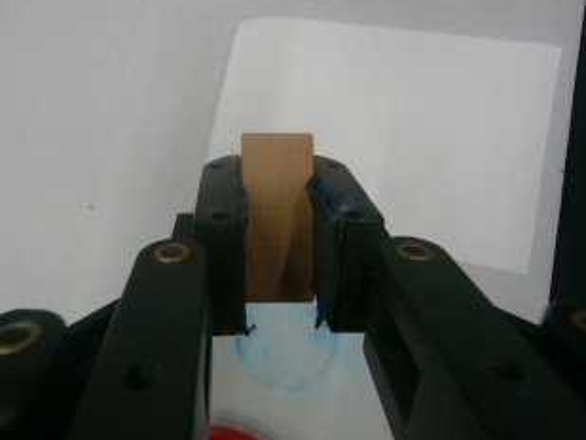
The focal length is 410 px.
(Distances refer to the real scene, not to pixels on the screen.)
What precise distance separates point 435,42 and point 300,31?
0.064 metres

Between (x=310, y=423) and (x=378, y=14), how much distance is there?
0.193 meters

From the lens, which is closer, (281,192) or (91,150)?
(281,192)

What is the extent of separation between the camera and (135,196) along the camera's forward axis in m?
0.196

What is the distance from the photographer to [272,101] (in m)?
0.200

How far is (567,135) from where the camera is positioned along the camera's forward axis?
192 millimetres

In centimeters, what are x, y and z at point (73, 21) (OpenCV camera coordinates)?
(-12.0, -10.8, 21.2)

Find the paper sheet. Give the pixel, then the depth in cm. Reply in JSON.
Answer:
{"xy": [418, 133], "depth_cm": 19.5}

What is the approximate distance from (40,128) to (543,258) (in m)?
0.247

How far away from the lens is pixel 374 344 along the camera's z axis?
0.251 feet

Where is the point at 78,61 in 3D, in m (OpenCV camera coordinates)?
(-0.114, -0.085, 0.208)

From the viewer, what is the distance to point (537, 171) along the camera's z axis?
0.623 ft

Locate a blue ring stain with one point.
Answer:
(285, 355)

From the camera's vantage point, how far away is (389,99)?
0.198 metres

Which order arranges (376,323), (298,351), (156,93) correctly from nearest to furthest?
(376,323) → (298,351) → (156,93)

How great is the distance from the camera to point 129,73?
0.675ft

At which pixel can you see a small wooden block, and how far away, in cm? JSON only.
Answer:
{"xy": [277, 209], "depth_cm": 9.3}

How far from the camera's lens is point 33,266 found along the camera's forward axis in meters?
0.193

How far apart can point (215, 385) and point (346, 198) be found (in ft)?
0.439

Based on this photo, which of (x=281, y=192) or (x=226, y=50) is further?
(x=226, y=50)
